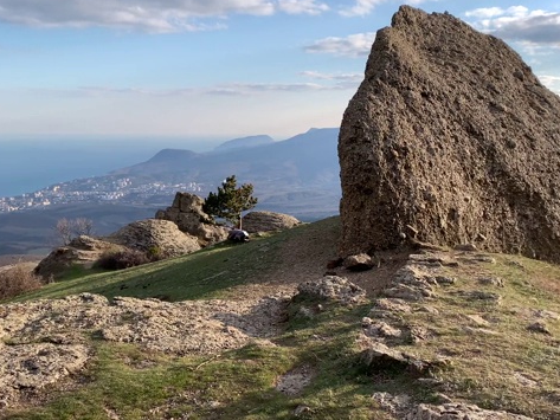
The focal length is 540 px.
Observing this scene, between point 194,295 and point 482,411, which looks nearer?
point 482,411

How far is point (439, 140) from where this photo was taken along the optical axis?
23.4 metres

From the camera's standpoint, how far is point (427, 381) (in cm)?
869

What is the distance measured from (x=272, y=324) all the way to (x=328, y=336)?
293 cm

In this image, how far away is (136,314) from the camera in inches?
544

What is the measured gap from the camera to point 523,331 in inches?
469

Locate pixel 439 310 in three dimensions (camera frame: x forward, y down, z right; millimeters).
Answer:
(13242, 2497, 3963)

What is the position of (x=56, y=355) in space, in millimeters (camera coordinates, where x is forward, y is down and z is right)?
(10730, 2801, -4290)

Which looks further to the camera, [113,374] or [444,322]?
[444,322]

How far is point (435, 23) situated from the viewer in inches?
1175

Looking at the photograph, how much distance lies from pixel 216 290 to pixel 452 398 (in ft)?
42.3

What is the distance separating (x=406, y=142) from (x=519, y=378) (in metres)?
14.2

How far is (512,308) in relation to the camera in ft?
45.6

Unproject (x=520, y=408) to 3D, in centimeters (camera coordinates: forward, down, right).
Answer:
(770, 290, 349)

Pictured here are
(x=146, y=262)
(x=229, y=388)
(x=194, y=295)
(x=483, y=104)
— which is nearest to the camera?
(x=229, y=388)

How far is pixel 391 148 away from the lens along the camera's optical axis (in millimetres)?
21387

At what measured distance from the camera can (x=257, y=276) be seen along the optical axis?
850 inches

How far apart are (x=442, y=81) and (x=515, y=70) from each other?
6.56 meters

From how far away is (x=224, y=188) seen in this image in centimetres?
5379

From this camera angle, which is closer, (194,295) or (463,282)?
(463,282)

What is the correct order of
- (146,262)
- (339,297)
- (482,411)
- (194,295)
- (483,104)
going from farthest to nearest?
(146,262), (483,104), (194,295), (339,297), (482,411)

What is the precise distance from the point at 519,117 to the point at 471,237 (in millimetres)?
8348

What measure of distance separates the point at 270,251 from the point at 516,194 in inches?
448
